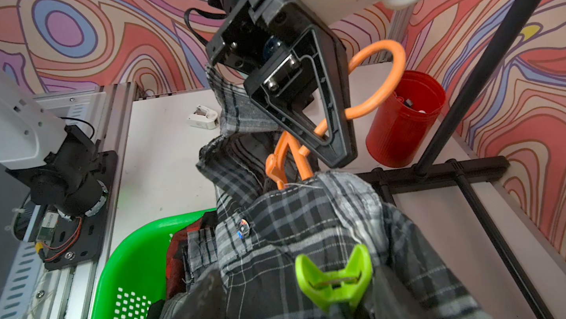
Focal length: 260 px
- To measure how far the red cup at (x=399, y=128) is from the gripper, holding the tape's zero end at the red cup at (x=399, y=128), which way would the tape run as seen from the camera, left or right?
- Left
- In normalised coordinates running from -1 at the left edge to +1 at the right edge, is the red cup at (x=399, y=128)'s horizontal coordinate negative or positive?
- Positive
